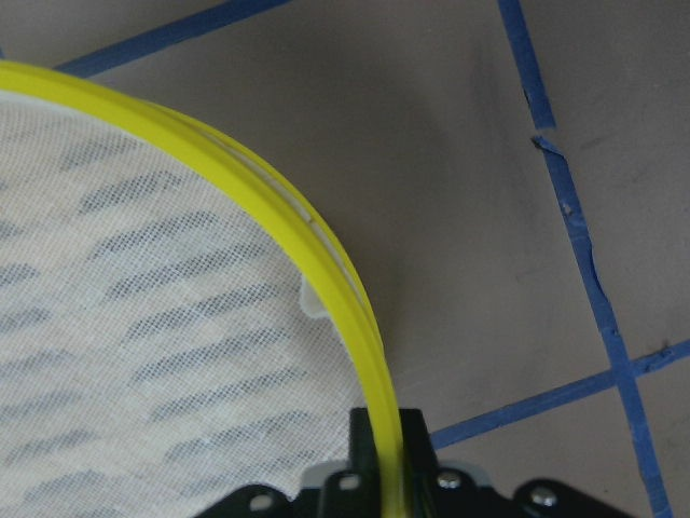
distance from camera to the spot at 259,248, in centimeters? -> Roughly 14.7 cm from the viewpoint.
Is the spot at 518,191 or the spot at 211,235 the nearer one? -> Should be the spot at 211,235.
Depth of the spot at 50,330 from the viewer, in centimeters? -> It's about 15.7 cm away.
